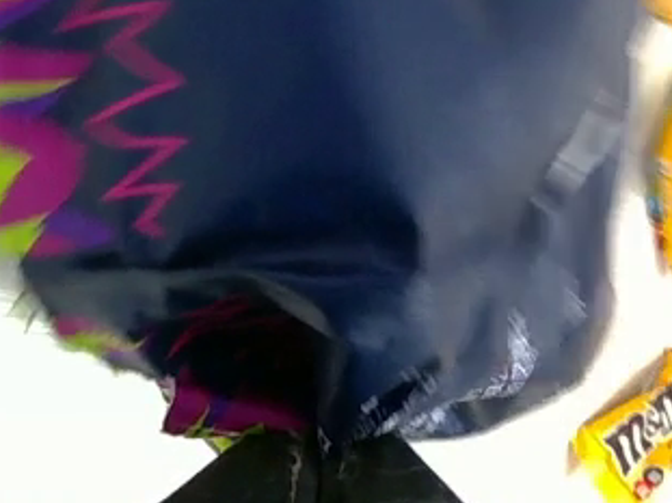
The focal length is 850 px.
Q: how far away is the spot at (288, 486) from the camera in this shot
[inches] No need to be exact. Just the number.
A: 4
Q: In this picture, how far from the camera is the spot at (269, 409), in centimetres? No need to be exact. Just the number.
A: 11
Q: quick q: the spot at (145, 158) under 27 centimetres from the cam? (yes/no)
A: Yes.
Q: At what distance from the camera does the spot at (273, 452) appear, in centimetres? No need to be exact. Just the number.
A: 10
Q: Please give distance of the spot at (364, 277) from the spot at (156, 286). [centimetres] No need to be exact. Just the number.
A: 3
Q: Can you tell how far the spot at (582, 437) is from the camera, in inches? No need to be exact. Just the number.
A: 17
